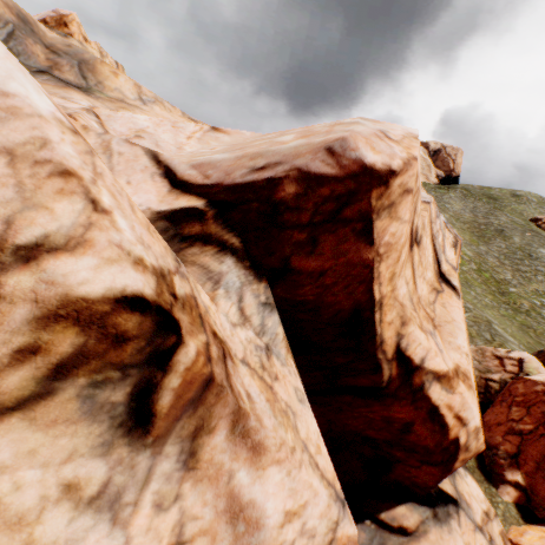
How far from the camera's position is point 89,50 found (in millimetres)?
18087

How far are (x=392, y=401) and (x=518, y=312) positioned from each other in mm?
38235

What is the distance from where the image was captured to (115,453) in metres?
3.75

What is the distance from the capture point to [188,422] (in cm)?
415

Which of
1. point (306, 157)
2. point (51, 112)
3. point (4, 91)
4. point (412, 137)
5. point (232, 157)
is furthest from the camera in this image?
point (412, 137)

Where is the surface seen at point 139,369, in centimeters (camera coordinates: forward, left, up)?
(373, 129, -94)

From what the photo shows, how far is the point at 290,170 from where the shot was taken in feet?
21.0

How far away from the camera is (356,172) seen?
6135 mm

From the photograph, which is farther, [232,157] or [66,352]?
[232,157]

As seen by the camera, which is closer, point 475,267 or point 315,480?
point 315,480

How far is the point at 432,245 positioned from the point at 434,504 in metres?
6.89

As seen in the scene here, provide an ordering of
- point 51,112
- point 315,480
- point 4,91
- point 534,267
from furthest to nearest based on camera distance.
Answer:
point 534,267, point 315,480, point 51,112, point 4,91

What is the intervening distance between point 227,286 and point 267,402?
1866 mm

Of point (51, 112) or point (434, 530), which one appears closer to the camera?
point (51, 112)

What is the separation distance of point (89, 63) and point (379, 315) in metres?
13.5

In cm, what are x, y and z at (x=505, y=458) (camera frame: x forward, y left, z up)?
(1760, -1095, -869)

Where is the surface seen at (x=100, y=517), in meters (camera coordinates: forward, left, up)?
(3.57, 1.59, -2.26)

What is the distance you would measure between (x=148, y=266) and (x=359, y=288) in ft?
12.9

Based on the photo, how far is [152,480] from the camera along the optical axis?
3.90 metres

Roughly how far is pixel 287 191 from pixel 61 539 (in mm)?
5138

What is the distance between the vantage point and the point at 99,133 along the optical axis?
672 centimetres

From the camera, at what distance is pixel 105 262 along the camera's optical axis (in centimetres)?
368

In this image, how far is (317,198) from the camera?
622 centimetres
